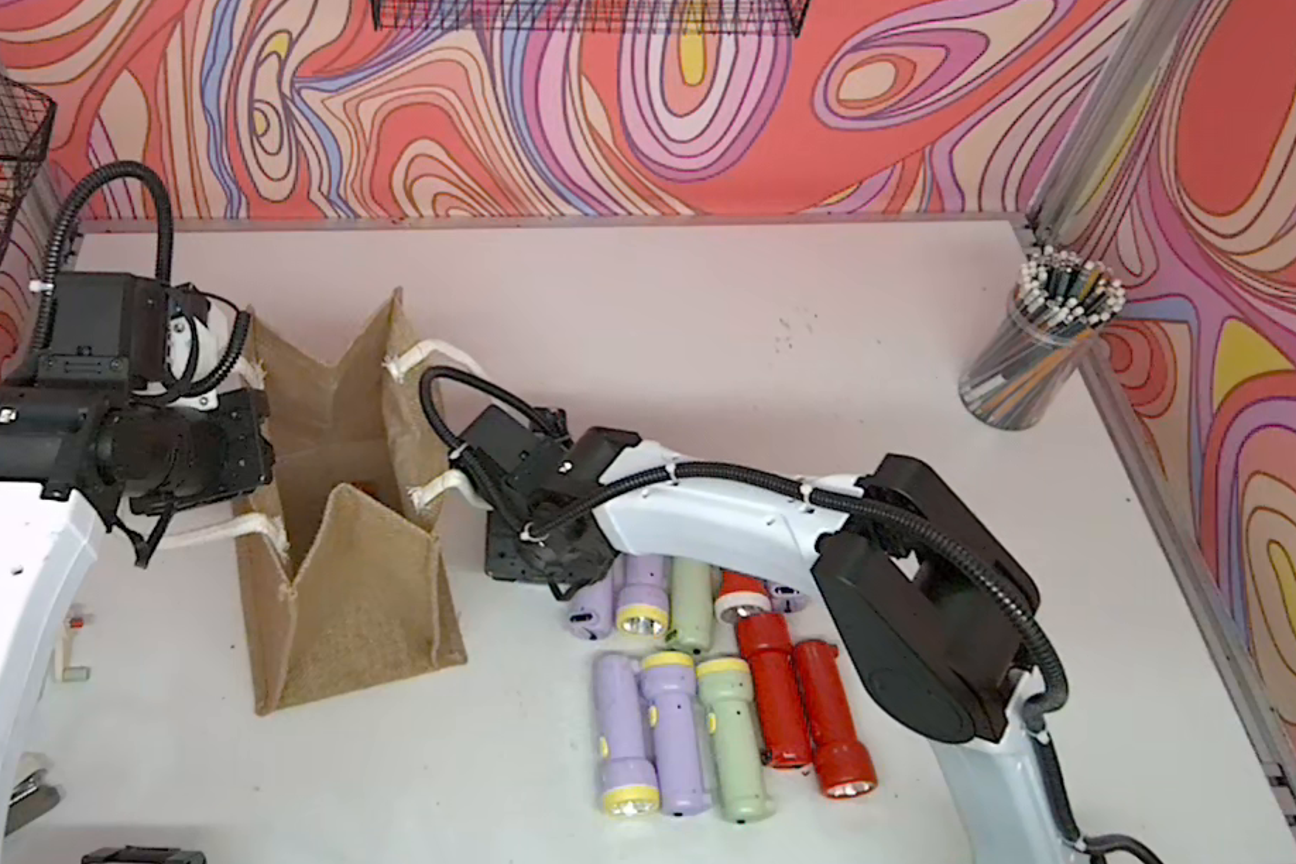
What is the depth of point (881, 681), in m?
0.55
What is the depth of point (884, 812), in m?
0.82
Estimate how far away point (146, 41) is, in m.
1.07
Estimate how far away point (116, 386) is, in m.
0.56
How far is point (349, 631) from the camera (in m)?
0.85
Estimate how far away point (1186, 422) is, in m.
1.02
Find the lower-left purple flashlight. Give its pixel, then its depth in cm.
(630, 791), 80.0 cm
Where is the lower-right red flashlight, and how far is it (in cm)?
(844, 763), 81.7 cm
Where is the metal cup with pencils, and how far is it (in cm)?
(1059, 302), 92.0 cm
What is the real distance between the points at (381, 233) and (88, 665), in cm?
58.7
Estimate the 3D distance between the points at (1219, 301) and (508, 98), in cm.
72.4
